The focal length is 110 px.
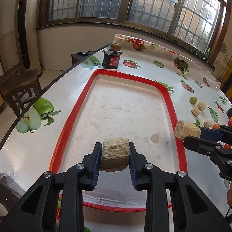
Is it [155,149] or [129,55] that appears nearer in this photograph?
[155,149]

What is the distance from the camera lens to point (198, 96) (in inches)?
14.91

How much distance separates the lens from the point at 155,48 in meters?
0.53

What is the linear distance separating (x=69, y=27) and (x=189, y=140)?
1.74m

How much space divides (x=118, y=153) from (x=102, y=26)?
4.873ft

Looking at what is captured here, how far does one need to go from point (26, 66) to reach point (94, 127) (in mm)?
1840

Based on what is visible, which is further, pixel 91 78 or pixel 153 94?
pixel 153 94

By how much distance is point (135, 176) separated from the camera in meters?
0.07

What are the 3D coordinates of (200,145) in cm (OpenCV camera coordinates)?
(10.4, 3.6, 10.2)

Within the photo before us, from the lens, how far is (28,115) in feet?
0.53

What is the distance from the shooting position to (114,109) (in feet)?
0.76

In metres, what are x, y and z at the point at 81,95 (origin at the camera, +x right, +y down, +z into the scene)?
(-0.067, -0.040, 0.203)

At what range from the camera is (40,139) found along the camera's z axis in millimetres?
156

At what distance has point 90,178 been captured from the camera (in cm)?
7.2

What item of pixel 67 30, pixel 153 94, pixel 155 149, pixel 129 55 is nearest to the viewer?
pixel 155 149

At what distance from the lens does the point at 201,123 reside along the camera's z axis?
26.5 cm

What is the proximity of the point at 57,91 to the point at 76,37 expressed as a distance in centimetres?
147.1
